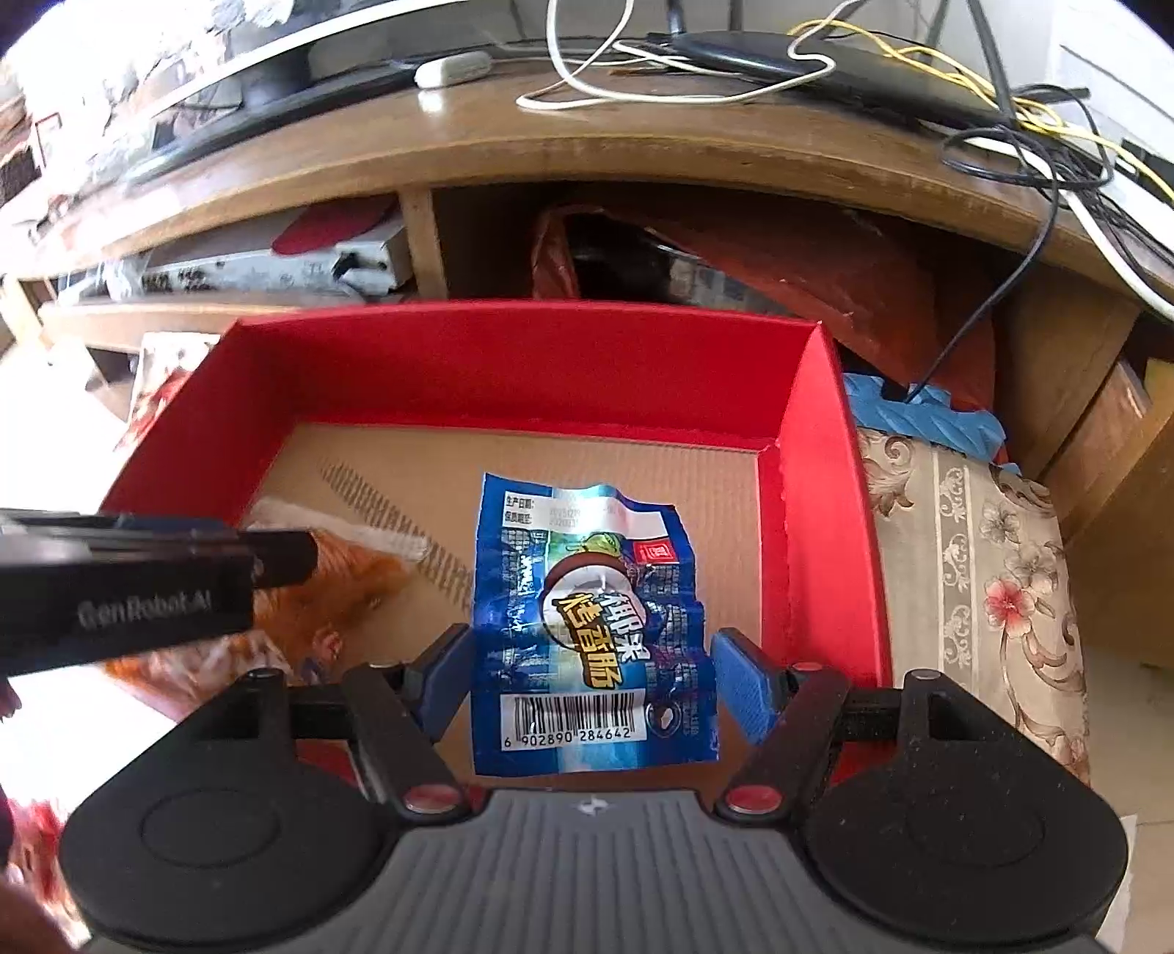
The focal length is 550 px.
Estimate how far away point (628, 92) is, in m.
0.239
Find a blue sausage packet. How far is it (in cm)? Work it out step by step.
Location: (588, 617)
Endpoints: (474, 626), (704, 620)
Size in pixels = sqrt((704 - 474)**2 + (626 - 620)**2) = 230 px
True size ~ 6.0 cm
Depth = focal length * true size / size in pixels = 550 * 6.0 / 230 = 14.3 cm
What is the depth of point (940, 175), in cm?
16.7
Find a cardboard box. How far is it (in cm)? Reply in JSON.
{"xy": [376, 415], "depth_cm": 26.0}
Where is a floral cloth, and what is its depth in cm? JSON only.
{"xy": [972, 555], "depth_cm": 19.7}
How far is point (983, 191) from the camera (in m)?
0.159
